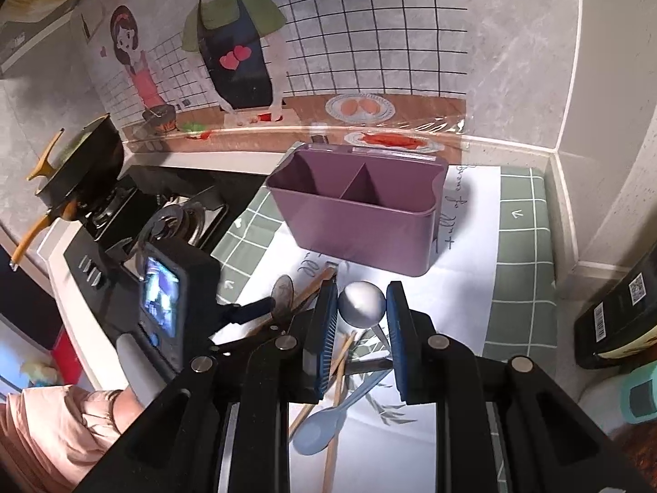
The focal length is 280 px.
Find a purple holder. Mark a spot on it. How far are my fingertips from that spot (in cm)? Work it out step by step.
Where the fingertips would meet: at (364, 294), depth ≈ 12.9 cm
Purple holder: at (363, 221), depth ≈ 27.6 cm
Forward = object depth − fingertip depth = 27.6 − 12.9 = 14.7 cm
Right of the fingertips ≈ 0.0 cm
Down from the fingertips ≈ -3.2 cm
Distance = √(forward² + right² + down²) = √(14.7² + 0.0² + (-3.2)²) = 15.0 cm
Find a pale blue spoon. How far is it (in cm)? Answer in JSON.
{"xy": [322, 424], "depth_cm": 20.8}
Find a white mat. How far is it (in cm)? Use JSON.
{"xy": [472, 226], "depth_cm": 34.6}
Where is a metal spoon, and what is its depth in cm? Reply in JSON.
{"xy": [361, 304], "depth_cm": 11.2}
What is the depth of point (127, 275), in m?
0.380
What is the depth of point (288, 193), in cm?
29.0
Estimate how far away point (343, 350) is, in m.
0.266
